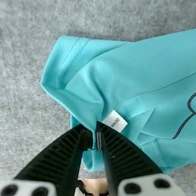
The distance from the camera to the small white label at <115, 123> is 15.9 cm.
The distance from the camera to pixel <0, 50> is 15.1 cm.
The distance from the camera to pixel <6, 120> is 18.3 cm.
The distance from the camera to pixel <195, 68> is 14.5 cm.
The distance from the camera to pixel <86, 170> is 21.2 cm.
The distance from the camera to pixel <189, 68> is 14.4 cm.
The z-distance from the camera to pixel <178, 114> is 16.0 cm.
